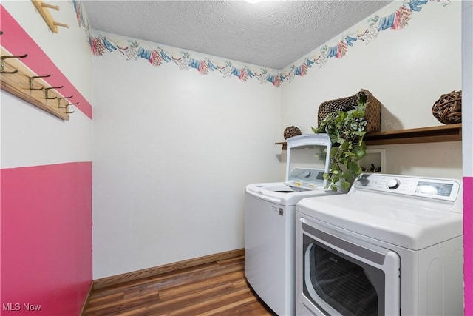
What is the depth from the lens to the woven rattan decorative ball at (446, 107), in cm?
108.3
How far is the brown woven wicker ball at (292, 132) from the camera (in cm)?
225.4
